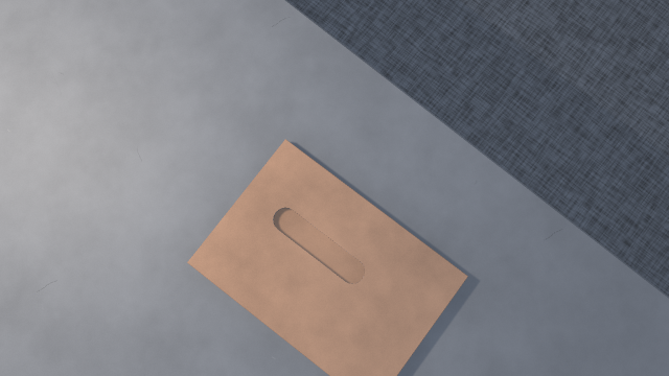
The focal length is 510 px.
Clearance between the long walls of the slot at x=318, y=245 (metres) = 0.02 m
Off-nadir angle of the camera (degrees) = 8 deg
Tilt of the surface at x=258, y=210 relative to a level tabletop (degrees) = 0 deg
